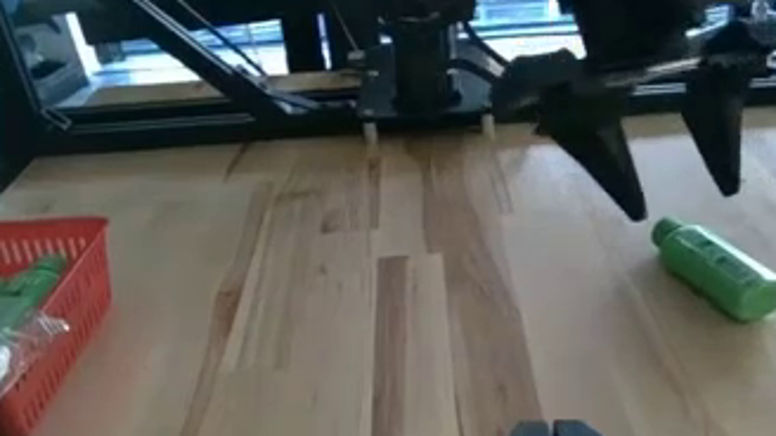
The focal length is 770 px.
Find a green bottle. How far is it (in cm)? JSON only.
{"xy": [718, 276], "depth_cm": 45.7}
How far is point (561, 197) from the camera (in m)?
0.592
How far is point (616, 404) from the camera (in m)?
0.403
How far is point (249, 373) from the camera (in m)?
0.432
